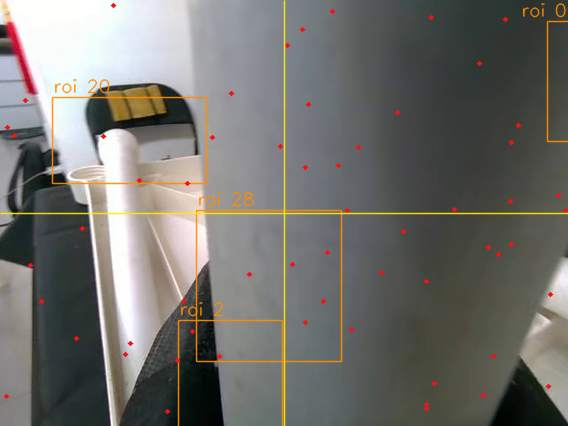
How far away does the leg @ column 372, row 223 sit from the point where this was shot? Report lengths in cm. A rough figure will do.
5 cm
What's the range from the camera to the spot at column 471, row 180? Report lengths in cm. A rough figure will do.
5 cm
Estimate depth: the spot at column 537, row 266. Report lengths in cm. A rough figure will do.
6 cm
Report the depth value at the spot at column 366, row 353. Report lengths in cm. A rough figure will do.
6 cm
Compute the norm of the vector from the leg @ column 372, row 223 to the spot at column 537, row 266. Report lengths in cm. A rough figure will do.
3 cm
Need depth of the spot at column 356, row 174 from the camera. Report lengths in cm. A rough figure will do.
5 cm
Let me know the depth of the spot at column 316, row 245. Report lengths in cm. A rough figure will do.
5 cm
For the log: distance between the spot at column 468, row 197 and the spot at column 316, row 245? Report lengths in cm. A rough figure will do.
2 cm
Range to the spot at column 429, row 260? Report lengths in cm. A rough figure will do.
5 cm
